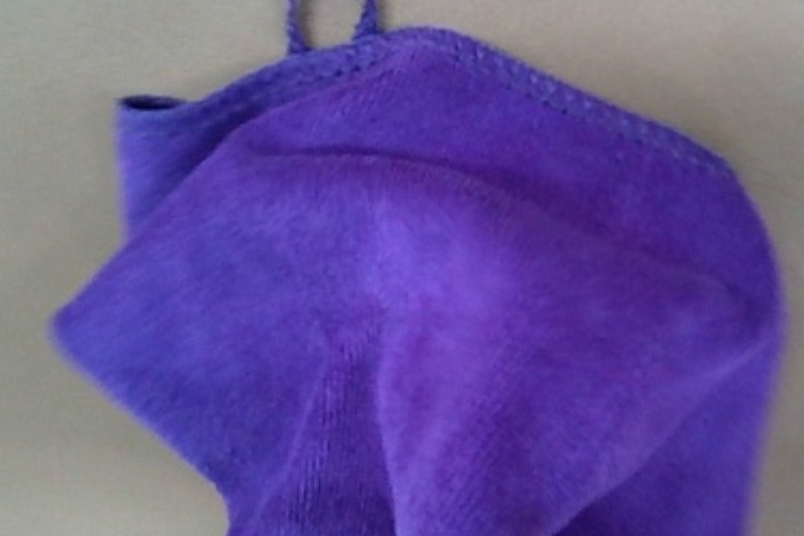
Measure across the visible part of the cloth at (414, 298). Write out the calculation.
Actual size ≈ 14.2 cm
Opposite edges: (125, 245), (777, 365)
Apparent size = sqrt((777 - 125)^2 + (365 - 245)^2) = 663 px
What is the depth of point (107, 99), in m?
0.175
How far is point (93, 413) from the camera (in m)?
0.206
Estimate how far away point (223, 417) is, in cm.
17.3
